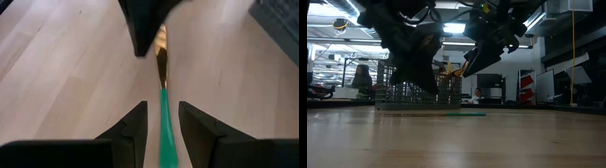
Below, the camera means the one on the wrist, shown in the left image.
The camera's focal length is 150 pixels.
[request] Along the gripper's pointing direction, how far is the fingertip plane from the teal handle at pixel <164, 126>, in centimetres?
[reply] 6 centimetres.
